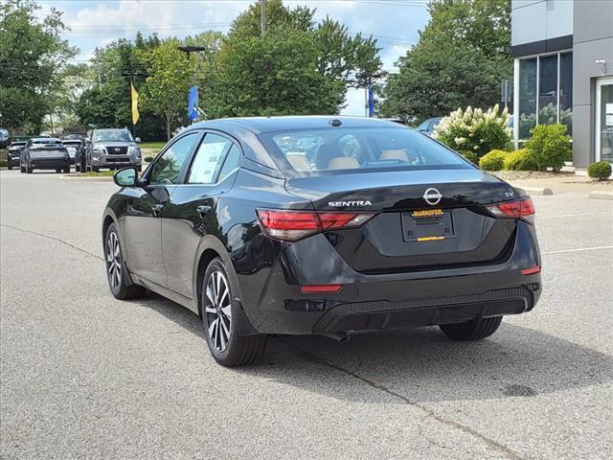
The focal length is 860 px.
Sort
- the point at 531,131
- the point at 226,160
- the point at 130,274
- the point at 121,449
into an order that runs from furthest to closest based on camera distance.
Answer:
1. the point at 531,131
2. the point at 130,274
3. the point at 226,160
4. the point at 121,449

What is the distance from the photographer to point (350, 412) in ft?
15.3

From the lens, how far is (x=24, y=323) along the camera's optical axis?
289 inches

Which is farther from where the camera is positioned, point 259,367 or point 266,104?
point 266,104

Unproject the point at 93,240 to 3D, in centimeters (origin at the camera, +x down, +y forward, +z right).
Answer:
(16, 1332, -329)

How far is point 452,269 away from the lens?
507cm

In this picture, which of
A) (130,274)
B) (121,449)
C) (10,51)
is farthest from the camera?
(10,51)

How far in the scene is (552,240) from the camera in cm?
1190

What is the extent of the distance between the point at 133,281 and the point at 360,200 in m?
3.50

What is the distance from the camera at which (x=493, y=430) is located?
429cm

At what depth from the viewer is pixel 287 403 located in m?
4.88

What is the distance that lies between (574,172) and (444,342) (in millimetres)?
19533

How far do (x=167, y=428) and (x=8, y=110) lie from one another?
228 ft

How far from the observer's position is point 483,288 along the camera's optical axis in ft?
16.9

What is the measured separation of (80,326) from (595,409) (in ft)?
14.1

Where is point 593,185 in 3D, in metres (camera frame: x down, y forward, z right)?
(-1.05, 20.31, 6.76)

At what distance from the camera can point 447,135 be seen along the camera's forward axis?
2584 cm

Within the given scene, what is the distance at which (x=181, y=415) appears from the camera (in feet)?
15.6

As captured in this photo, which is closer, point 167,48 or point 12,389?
point 12,389

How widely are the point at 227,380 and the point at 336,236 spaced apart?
121 cm

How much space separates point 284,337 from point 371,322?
5.28 ft

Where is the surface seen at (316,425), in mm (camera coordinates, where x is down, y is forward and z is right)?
(1015, 4488, 52)

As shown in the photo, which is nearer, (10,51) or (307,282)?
(307,282)
